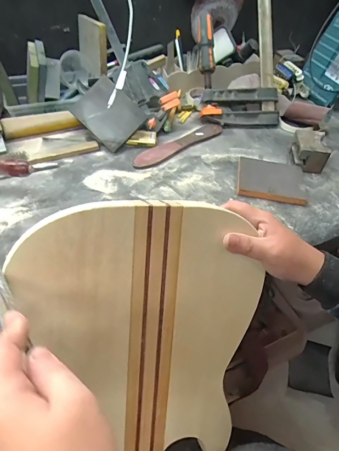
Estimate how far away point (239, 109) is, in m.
0.673
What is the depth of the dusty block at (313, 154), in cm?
61.8
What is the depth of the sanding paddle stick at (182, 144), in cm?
64.2
